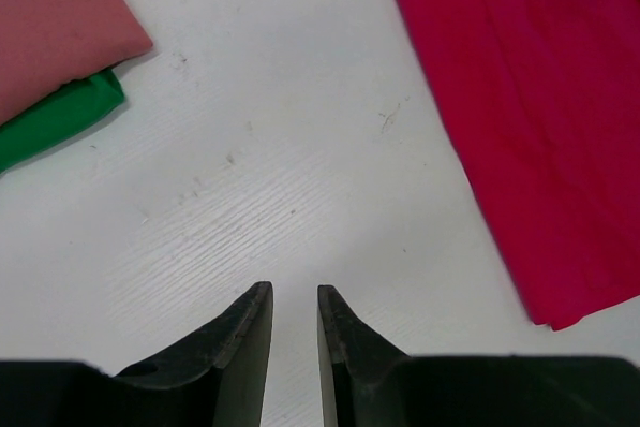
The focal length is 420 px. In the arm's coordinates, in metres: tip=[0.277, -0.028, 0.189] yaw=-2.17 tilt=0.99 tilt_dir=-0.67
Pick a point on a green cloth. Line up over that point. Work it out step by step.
Green cloth: at (45, 124)
Where the gripper would land: (280, 290)
Offset right in the image ~ -0.167 m
Offset up in the image ~ 0.116 m
Image right, in the arm's axes = (cos(yaw), sin(yaw)) = (cos(-2.17), sin(-2.17)) = (-0.564, -0.826)
Image up, in the arm's axes = (-sin(yaw), cos(yaw)) = (0.826, -0.564)
Move = offset right * image right + offset up * image up = -0.167 * (-0.564, -0.826) + 0.116 * (0.826, -0.564) = (0.190, 0.073) m
Target = tip + move = (0.277, -0.028) + (0.190, 0.073) = (0.467, 0.045) m
Length of the move = sqrt(0.190**2 + 0.073**2) = 0.204 m
Already lined up (within 0.02 m)? 0.204 >= 0.02, so no
